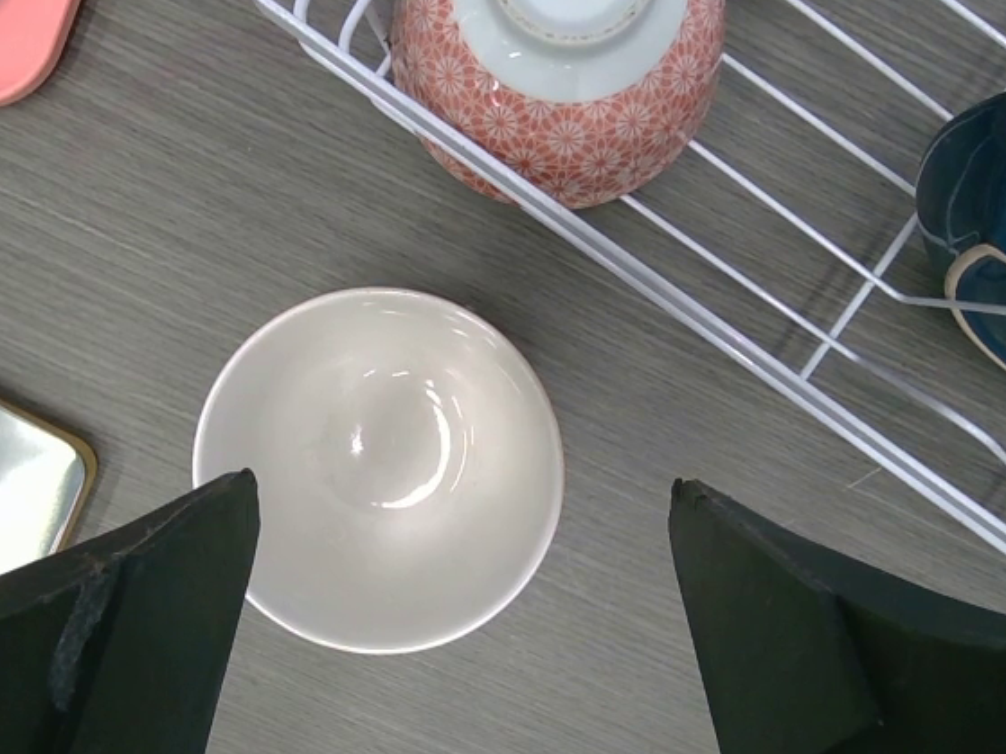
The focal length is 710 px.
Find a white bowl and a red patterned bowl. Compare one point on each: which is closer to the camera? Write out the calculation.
White bowl: at (393, 427), depth ≈ 27.5 cm
Red patterned bowl: at (582, 76), depth ≈ 20.3 cm
Comparison: 20.3 < 27.5
Closer to the camera: red patterned bowl
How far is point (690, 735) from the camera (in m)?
0.297
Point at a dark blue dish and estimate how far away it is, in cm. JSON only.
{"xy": [981, 188], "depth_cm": 19.2}
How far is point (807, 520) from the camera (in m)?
0.288
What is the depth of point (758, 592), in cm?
10.3
